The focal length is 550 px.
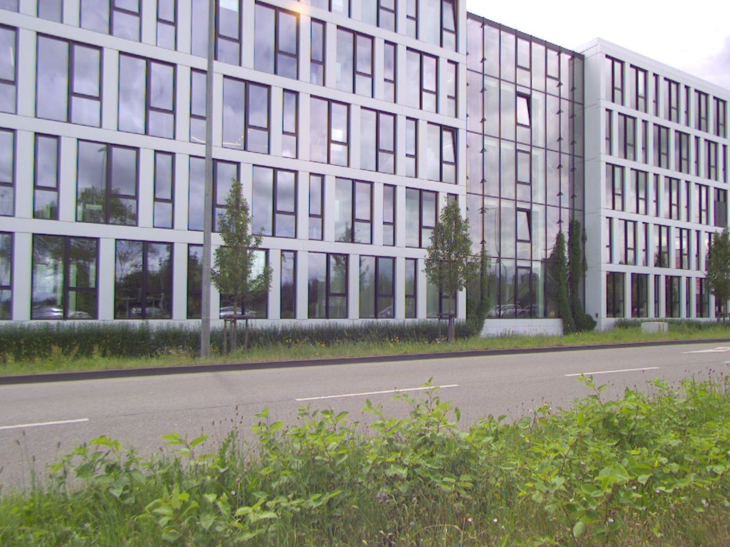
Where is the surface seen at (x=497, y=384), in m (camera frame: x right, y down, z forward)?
(2.23, 1.79, 9.09)

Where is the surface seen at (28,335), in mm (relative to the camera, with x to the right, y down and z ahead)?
(-11323, 2025, 18464)

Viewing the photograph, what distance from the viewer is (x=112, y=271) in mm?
21068

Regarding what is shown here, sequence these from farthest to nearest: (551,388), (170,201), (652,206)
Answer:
(652,206)
(170,201)
(551,388)

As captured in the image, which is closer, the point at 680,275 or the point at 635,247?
the point at 635,247

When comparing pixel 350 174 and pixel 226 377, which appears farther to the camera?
pixel 350 174

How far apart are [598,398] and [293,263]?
59.9ft

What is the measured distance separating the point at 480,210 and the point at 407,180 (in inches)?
247

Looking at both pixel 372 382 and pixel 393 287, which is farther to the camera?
pixel 393 287

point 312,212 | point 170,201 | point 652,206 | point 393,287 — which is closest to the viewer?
point 170,201

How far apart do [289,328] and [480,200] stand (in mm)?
15175

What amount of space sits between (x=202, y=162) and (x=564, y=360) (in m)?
9.21

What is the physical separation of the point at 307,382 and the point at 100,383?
3.33 metres

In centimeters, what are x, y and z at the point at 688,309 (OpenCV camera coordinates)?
(2467, 266, 4140)

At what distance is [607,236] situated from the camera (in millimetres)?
36850

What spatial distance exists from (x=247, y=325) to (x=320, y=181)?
7.49 metres

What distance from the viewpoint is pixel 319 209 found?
25874 millimetres

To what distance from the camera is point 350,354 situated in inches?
491

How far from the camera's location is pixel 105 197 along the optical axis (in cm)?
2119

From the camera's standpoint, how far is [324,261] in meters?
25.8

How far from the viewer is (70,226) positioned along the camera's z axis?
2034 cm

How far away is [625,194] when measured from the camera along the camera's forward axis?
124 feet

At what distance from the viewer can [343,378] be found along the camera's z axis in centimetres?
974
